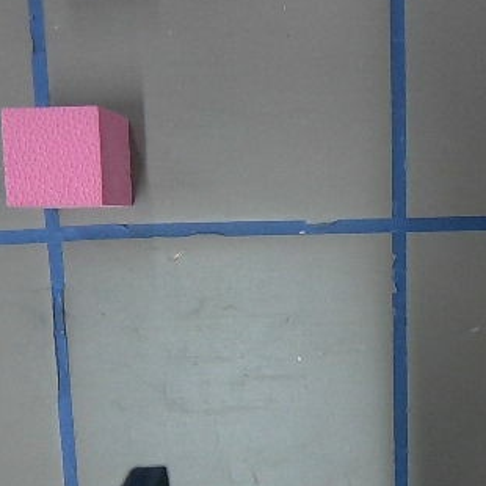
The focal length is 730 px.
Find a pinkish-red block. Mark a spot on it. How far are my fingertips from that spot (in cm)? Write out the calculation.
Where the fingertips would meet: pixel (390, 478), depth ≈ 15.9 cm
Pinkish-red block: pixel (65, 152), depth ≈ 44.2 cm
Forward = object depth − fingertip depth = 44.2 − 15.9 = 28.3 cm
Right of the fingertips ≈ -17.6 cm
Down from the fingertips ≈ -12.7 cm
Distance = √(forward² + right² + down²) = √(28.3² + (-17.6)² + (-12.7)²) = 35.7 cm
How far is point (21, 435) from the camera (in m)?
0.531
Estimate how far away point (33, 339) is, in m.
0.520
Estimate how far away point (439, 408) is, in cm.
51.6
